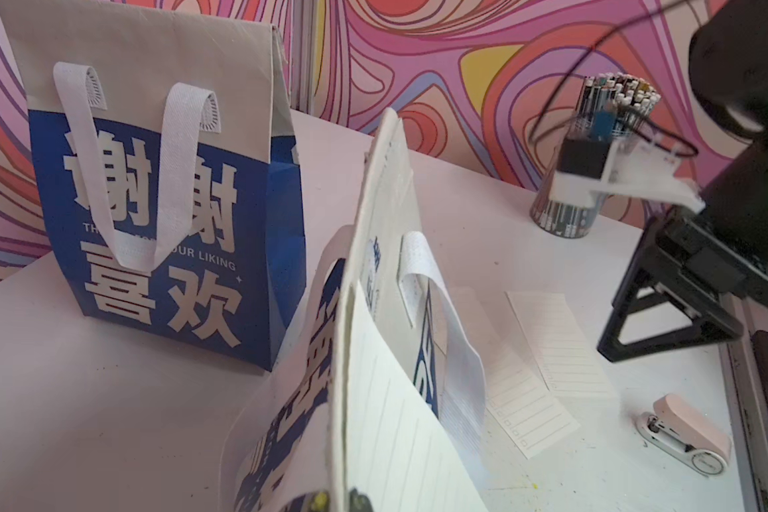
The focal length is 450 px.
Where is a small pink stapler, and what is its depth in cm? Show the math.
Position in the image: (673, 428)
Opposite edges: (672, 455), (704, 416)
Span in pixels = √((704 − 672)² + (455 − 416)²) = 50 px
True span ≈ 4.2 cm
Distance from the camera = focal length × true span ÷ span in pixels = 450 × 4.2 ÷ 50 = 37.8 cm
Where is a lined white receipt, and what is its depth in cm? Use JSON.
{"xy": [404, 466], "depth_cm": 12.5}
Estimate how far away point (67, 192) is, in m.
0.352
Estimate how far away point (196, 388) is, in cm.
40.1
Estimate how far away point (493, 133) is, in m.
0.751
